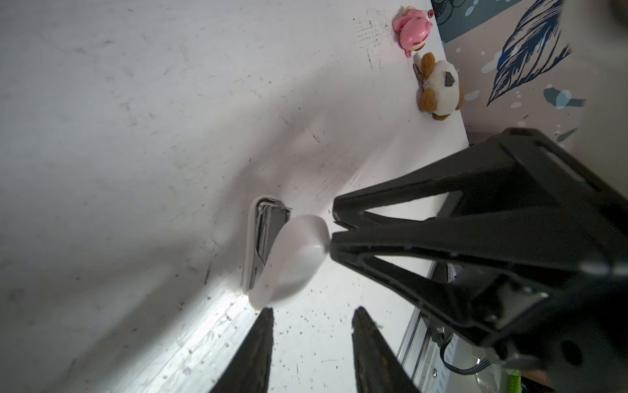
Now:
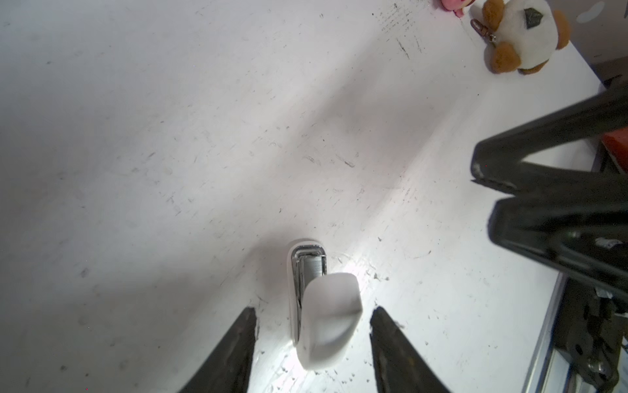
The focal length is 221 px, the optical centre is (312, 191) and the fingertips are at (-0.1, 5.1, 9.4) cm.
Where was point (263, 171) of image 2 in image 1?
[239, 115]
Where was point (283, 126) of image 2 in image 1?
[266, 79]
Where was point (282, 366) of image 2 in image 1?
[227, 314]
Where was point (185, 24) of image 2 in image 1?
out of view
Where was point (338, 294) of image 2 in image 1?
[313, 234]
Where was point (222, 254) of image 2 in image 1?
[181, 187]
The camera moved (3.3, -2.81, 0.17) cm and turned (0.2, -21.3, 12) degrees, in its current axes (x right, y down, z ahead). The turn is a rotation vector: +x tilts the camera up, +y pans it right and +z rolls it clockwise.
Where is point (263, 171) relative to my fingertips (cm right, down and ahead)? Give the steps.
Same point in image 1: (239, 115)
Lens distortion: small
With the camera's turn undone = (239, 115) rotated by (-0.2, 21.3, -12) degrees = (310, 128)
Shift in x = 310 − 263 = 47 px
Pixels from centre = 310 − 312 = -2 px
Depth = (focal length × move right − pixels from centre × move ahead) ÷ shift = (221 × 3.3 − (-2) × 0.17) ÷ 47 = (729.3 − (-0.34)) ÷ 47 = 729.64 ÷ 47 = 15.5 cm
Right of the camera = (x − centre x) × depth ÷ focal length = (263 − 312) × 15.5 ÷ 221 = -3.4 cm
Down from the camera = (y − centre y) × depth ÷ focal length = (171 − 191) × 15.5 ÷ 221 = -1.4 cm
From the fingertips = (right, down, depth) − fingertips = (-3.4, -1.4, 15.5) − (-0.1, 5.1, 9.4) = (-3.3, -6.5, 6.1) cm
If I closed now, would that point be between the fingertips? no
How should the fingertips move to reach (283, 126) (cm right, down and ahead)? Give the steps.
Same point in image 1: (266, 79)
Lens distortion: small
With the camera's turn undone = (266, 79) rotated by (-0.2, 21.3, -12) degrees = (327, 86)
Shift in x = 327 − 283 = 44 px
Pixels from centre = 327 − 312 = 15 px
Depth = (focal length × move right − pixels from centre × move ahead) ÷ shift = (221 × 3.3 − 15 × 0.17) ÷ 44 = (729.3 − 2.55) ÷ 44 = 726.75 ÷ 44 = 16.5 cm
Right of the camera ≈ -2.2 cm
Down from the camera ≈ -4.5 cm
From the fingertips = (right, down, depth) − fingertips = (-2.2, -4.5, 16.5) − (-0.1, 5.1, 9.4) = (-2.1, -9.6, 7.1) cm
If I closed now, would that point be between the fingertips? no
